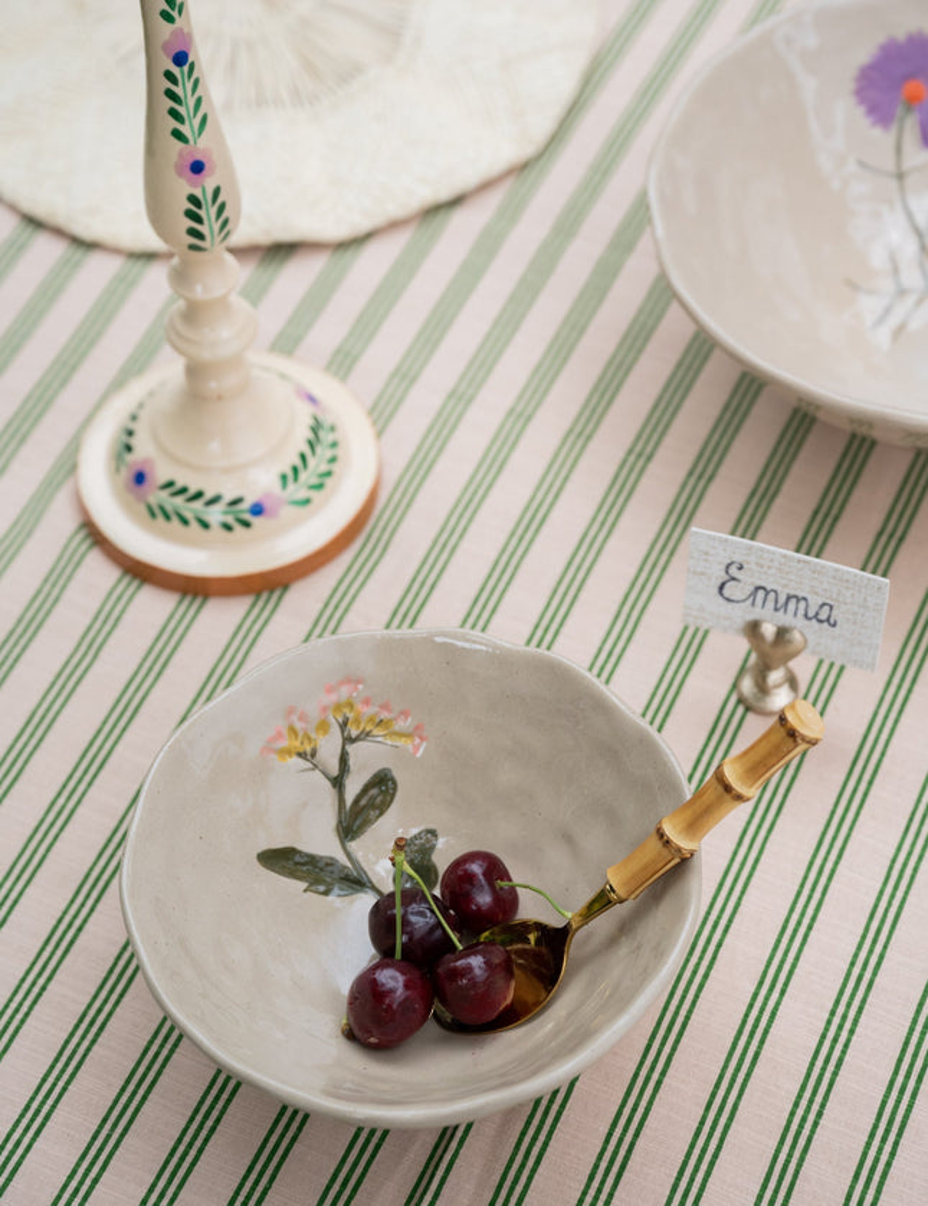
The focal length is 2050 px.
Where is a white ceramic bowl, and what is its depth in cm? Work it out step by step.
Pixel: (462, 786)
Opposite edges: (134, 937), (687, 790)
Size in the image = sqrt((687 - 134)^2 + (937 - 790)^2) = 572 px
Actual size: about 16.2 cm
Depth = focal length * actual size / size in the image = 2050 * 16.2 / 572 = 58.1 cm
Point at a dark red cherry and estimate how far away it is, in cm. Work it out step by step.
Pixel: (412, 927)
Opposite edges: (369, 913), (452, 941)
Size in the image = sqrt((452 - 369)^2 + (941 - 913)^2) = 88 px
Actual size: about 2.4 cm
Depth = focal length * actual size / size in the image = 2050 * 2.4 / 88 = 55.9 cm
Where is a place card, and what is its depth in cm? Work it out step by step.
Pixel: (786, 596)
Opposite edges: (689, 566), (882, 626)
Size in the image = sqrt((882 - 689)^2 + (626 - 566)^2) = 202 px
Actual size: about 5.9 cm
Depth = focal length * actual size / size in the image = 2050 * 5.9 / 202 = 59.9 cm
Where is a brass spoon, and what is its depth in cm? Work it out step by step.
Pixel: (645, 864)
Opposite edges: (458, 1031), (815, 711)
Size in the image = sqrt((815 - 458)^2 + (1031 - 711)^2) = 479 px
Actual size: about 12.7 cm
Depth = focal length * actual size / size in the image = 2050 * 12.7 / 479 = 54.4 cm
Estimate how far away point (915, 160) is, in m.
0.757
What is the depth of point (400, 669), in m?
0.602
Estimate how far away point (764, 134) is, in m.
0.742
